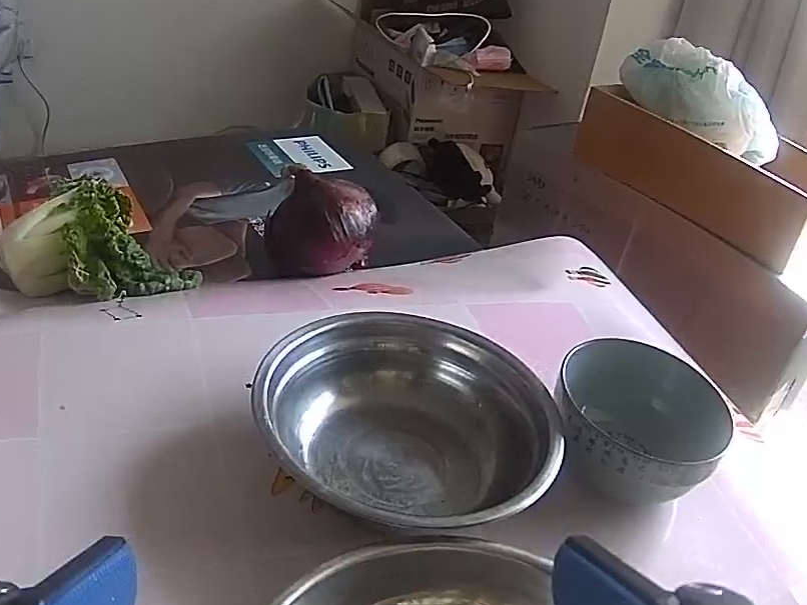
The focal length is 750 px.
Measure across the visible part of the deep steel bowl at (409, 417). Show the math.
Real size ≈ 16.8 cm
Edges: (251, 391), (563, 453)
Apparent size = √((563 - 251)² + (453 - 391)²) = 318 px
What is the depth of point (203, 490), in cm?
39.3
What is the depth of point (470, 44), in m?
1.57
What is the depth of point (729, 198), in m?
0.91
